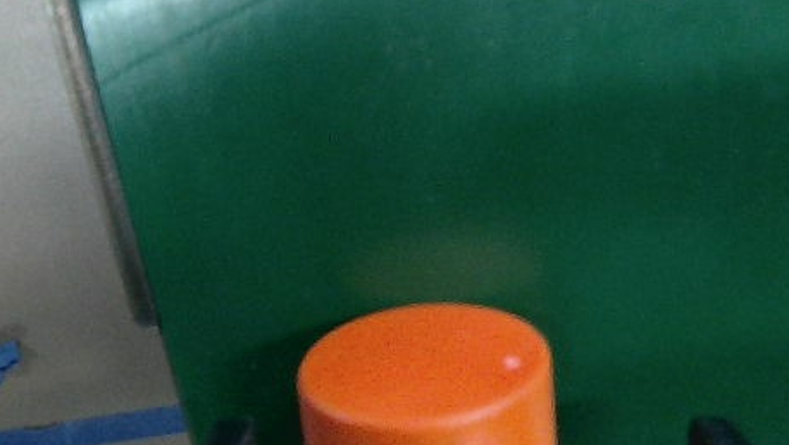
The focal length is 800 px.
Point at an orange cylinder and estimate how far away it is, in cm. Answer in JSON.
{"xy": [428, 402], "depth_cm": 13.4}
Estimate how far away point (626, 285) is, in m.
0.158
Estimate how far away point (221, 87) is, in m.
0.159
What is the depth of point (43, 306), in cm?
25.4
